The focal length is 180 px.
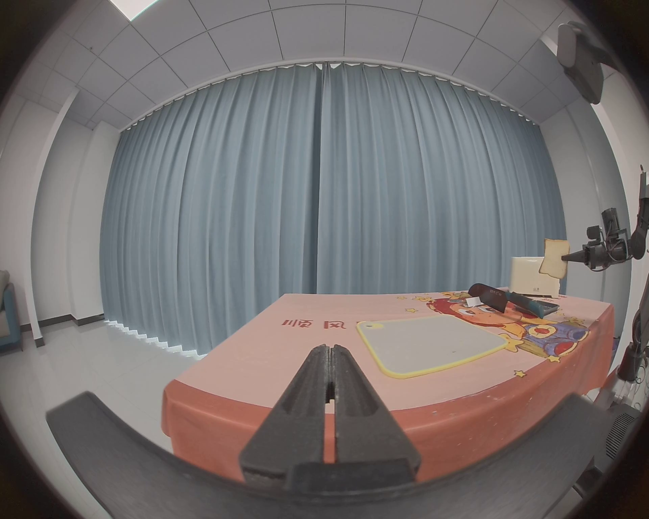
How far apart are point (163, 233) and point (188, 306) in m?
0.720

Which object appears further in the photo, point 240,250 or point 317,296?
point 240,250

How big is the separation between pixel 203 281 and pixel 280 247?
0.723 meters

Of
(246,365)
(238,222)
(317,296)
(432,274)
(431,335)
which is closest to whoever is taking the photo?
(246,365)

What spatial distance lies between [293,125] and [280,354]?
1551mm

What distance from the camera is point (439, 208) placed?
115.8 centimetres

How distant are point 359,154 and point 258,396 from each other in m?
1.419

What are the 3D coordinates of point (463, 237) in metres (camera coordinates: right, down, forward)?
(1.111, -0.173, 1.152)

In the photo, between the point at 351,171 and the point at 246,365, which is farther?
the point at 351,171

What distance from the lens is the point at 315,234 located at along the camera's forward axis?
1.179 meters

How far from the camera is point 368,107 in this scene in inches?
45.41

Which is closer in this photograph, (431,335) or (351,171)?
(431,335)

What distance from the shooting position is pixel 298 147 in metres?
1.180

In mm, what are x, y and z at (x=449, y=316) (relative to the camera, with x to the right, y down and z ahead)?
(315, 145, 369)

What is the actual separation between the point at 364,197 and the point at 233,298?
4.057ft

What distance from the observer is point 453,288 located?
112.6cm

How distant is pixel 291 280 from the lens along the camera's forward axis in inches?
47.00

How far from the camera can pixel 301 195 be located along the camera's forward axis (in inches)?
46.26

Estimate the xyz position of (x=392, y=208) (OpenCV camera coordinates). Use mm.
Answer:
(488, -355, 1164)

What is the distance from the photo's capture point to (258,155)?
1191 mm

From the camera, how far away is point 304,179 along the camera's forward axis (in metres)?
1.169

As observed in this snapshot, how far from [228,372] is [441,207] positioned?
59.50 inches

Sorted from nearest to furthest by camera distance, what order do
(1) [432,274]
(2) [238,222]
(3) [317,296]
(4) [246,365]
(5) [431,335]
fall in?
(4) [246,365]
(5) [431,335]
(3) [317,296]
(1) [432,274]
(2) [238,222]
